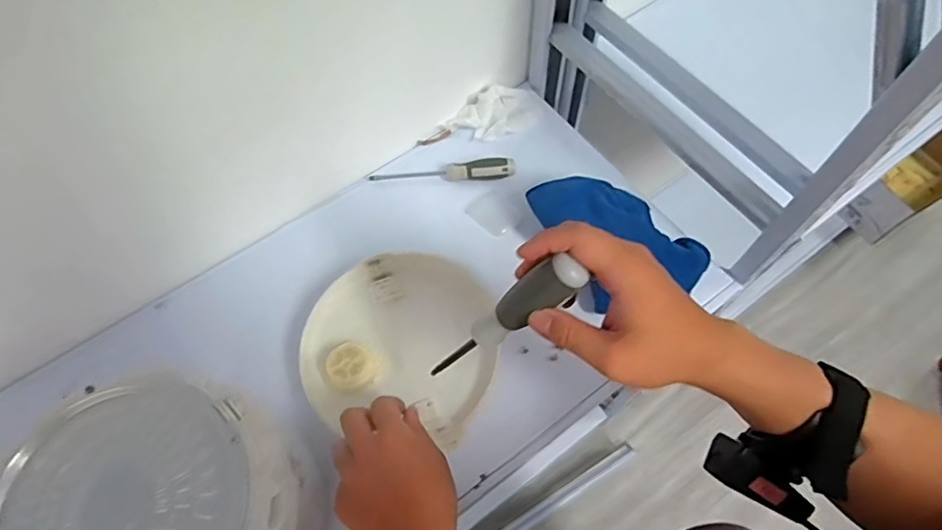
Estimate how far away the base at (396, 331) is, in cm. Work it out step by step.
Edge pixels: (443, 258), (445, 452)
Physical size ≈ 20.6 cm
Size in pixels = sqrt((445 - 443)^2 + (452 - 258)^2) = 194 px
Focal length ≈ 560 px
Distance from the camera = focal length * physical size / size in pixels = 560 * 20.6 / 194 = 59.5 cm
